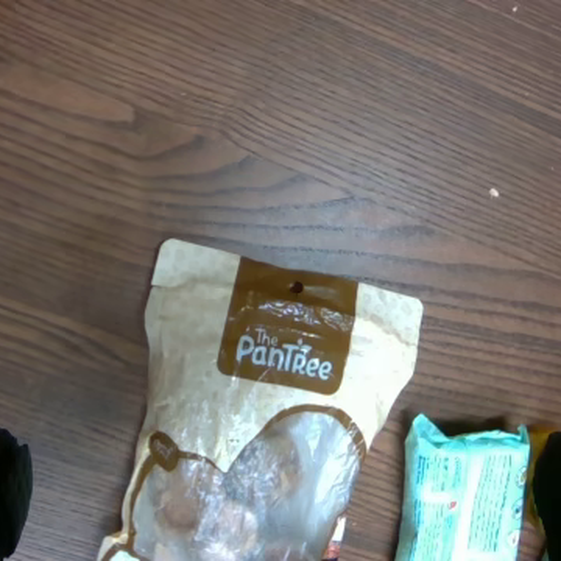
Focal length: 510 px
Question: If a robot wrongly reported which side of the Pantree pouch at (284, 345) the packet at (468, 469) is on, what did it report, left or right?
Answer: left

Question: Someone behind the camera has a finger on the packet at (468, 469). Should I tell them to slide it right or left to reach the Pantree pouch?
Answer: left

